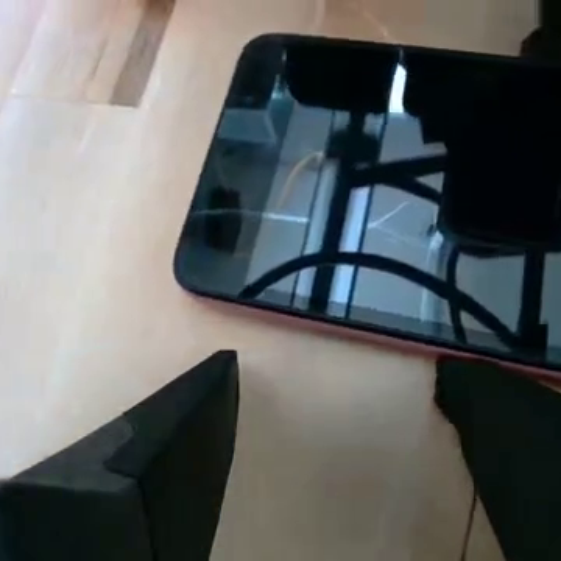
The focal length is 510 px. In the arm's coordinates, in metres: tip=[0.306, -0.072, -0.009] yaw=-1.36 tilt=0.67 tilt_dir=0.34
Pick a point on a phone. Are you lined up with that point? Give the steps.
Phone: pixel (504, 203)
Spot straight below the gripper: (350, 376)
Gap right in the picture ≈ 0.035 m
Gap up in the picture ≈ 0.036 m
Picture right, in the arm's axes = (cos(yaw), sin(yaw)) = (cos(-1.36), sin(-1.36)) = (0.209, -0.978)
Picture up, in the arm's axes = (-sin(yaw), cos(yaw)) = (0.978, 0.209)
Move = gap right × picture right + gap up × picture up = 0.035 × (0.209, -0.978) + 0.036 × (0.978, 0.209) = (0.043, -0.027) m
Goal = tip + move = (0.306, -0.072) + (0.043, -0.027) = (0.349, -0.099) m
Distance to move = √(0.043² + (-0.027)²) = 0.051 m
Lined up (within 0.02 m)? 0.051 ≥ 0.02, so no
